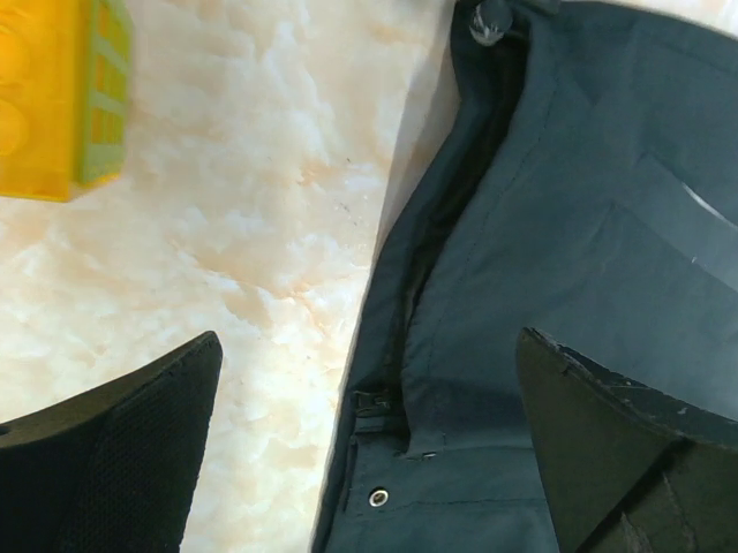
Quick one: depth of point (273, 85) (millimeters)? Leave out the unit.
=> 224
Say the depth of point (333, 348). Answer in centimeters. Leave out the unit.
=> 26.4
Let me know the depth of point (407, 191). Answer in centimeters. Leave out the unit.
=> 25.5
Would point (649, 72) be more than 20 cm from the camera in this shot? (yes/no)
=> yes
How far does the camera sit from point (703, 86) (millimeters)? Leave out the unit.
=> 282
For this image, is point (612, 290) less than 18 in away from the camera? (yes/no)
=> yes
